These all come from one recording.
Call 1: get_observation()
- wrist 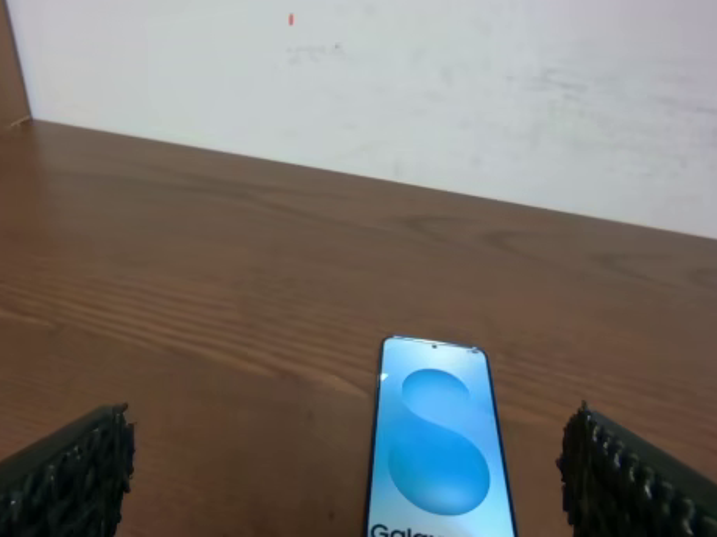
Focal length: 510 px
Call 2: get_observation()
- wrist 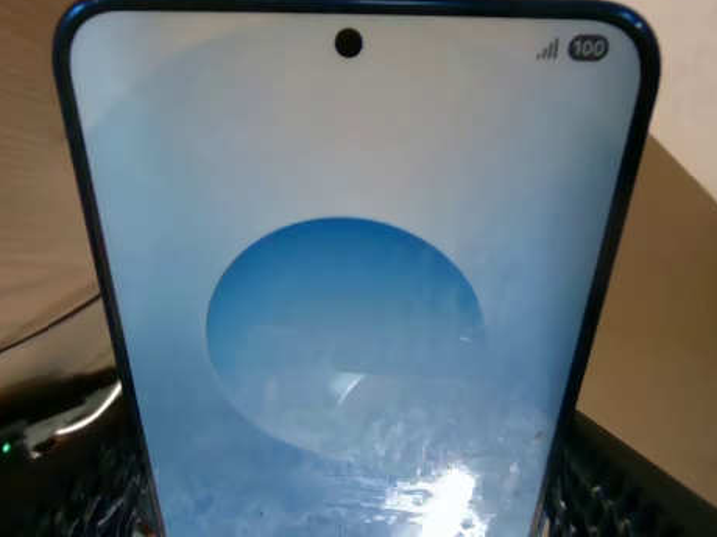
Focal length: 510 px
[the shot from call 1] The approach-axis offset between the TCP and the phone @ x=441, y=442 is 6 inches.
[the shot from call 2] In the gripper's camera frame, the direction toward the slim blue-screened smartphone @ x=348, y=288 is up.
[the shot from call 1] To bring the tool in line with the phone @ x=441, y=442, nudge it right.
